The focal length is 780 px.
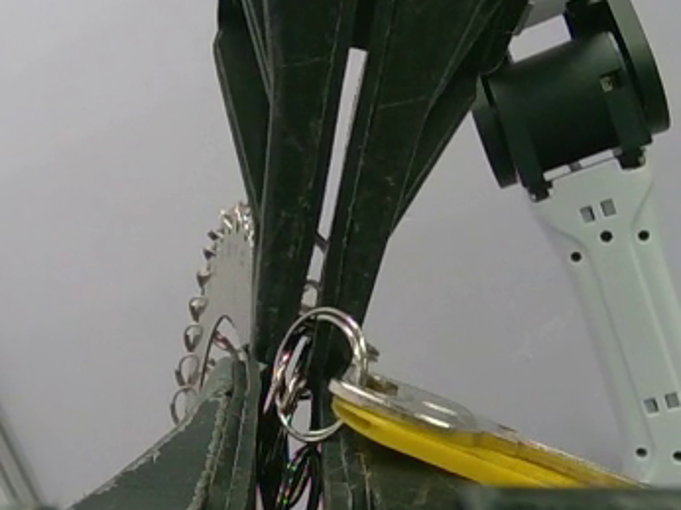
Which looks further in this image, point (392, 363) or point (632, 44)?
point (392, 363)

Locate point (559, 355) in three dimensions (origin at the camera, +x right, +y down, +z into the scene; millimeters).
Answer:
(206, 95, 732)

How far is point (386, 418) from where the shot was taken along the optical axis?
10.4 cm

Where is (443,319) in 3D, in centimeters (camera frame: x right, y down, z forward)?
(9.9, 6.4, 75.3)

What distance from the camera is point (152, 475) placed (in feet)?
0.285

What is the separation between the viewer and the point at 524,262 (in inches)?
28.36

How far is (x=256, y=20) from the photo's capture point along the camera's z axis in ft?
0.430

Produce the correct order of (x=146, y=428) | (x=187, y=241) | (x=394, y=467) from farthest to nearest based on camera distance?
(x=146, y=428) → (x=187, y=241) → (x=394, y=467)

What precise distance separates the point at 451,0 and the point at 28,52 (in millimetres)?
798

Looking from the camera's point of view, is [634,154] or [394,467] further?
[634,154]

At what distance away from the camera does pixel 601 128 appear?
392 mm

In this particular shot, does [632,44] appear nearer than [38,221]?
Yes

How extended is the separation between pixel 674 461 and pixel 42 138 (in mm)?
690

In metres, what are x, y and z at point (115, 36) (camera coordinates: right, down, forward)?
(-0.228, -0.219, 0.778)

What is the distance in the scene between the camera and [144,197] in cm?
81.1

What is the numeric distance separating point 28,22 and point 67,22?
4.7cm

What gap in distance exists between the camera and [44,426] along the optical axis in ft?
2.999

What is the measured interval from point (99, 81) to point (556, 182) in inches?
21.67

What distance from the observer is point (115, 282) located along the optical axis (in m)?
0.843

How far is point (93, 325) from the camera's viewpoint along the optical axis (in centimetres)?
86.4

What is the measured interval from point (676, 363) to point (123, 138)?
592 millimetres

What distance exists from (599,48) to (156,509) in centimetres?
37.0

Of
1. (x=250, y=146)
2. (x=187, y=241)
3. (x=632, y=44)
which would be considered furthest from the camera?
(x=187, y=241)
